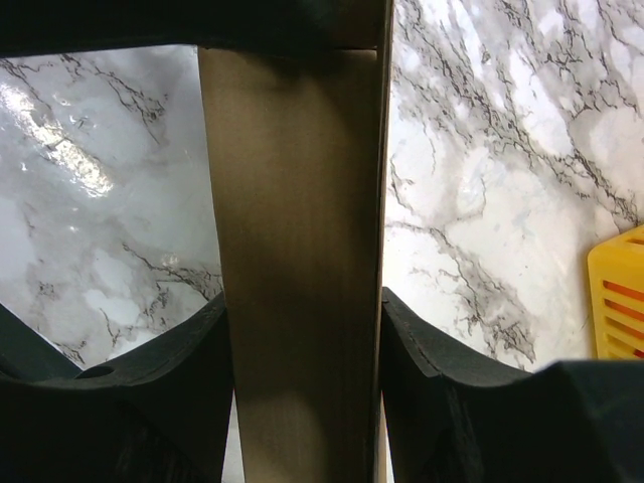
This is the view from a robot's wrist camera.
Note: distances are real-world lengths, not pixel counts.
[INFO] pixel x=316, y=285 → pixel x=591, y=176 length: 23 centimeters
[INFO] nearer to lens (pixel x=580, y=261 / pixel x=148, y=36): pixel x=148, y=36
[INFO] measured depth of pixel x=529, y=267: 26 centimeters
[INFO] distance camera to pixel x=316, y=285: 12 centimeters
